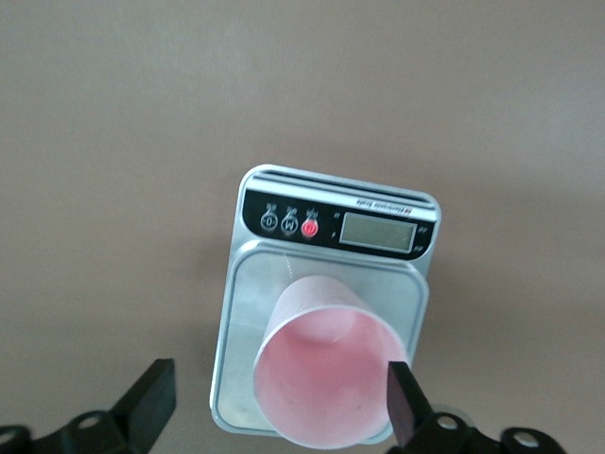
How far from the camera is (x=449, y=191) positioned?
284 millimetres

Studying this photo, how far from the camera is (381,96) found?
0.266 meters

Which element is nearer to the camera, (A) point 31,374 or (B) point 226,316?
(B) point 226,316

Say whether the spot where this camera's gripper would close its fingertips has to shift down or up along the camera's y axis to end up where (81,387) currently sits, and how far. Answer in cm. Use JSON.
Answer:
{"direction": "down", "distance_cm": 6.4}

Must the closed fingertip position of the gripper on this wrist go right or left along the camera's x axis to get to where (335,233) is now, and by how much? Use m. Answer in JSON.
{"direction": "right", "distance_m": 0.032}

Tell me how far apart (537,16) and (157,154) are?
0.293 meters

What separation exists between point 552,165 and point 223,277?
273mm

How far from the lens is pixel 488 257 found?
0.978 feet

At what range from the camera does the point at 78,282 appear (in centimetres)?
27.5

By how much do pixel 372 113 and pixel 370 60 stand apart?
0.037 meters

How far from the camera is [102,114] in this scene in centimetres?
25.3

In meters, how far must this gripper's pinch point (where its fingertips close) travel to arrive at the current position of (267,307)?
0.098

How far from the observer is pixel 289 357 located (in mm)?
250

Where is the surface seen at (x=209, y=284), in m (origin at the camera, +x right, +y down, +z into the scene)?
(-0.074, 0.041, 0.284)

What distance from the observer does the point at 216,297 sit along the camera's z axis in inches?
11.29

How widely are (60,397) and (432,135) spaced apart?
35.9cm

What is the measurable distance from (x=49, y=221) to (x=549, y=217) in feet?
1.268

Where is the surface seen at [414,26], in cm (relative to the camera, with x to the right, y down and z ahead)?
(7.7, -14.6, 25.8)

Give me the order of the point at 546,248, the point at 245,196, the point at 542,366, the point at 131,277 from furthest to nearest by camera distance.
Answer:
the point at 542,366
the point at 546,248
the point at 131,277
the point at 245,196

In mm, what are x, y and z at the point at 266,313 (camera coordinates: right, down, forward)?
(-28, 59, 262)

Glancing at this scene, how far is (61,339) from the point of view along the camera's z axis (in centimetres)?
28.3

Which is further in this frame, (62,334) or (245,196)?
(62,334)

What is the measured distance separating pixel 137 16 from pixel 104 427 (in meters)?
0.250

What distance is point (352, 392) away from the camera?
0.223 m

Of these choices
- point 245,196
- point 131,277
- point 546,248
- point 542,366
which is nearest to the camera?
point 245,196

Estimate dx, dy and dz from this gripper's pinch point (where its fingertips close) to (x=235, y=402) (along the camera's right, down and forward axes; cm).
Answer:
(-4.2, 6.6, 10.9)
